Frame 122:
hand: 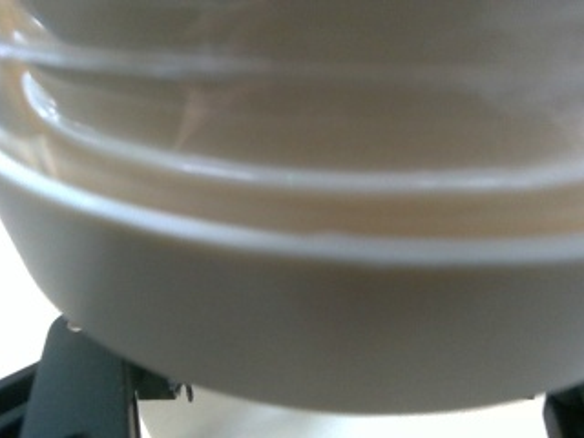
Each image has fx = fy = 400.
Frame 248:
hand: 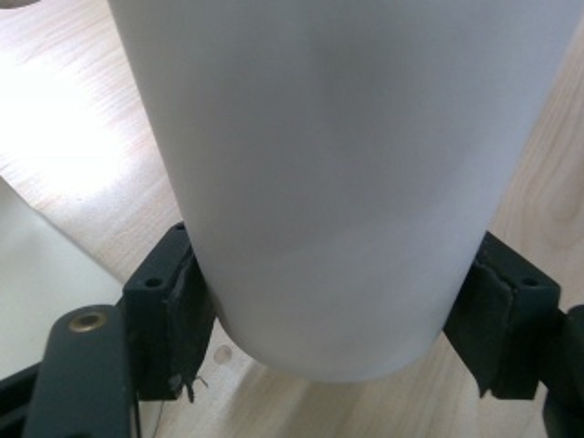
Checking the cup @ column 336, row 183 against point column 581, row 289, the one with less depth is the cup @ column 336, row 183.
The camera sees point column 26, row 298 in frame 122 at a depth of 11.2 inches.
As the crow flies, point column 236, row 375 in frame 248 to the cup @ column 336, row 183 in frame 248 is 4.0 inches.
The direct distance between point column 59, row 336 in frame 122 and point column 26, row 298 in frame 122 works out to 10.7 inches.
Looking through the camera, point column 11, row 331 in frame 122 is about 10.2 inches away.
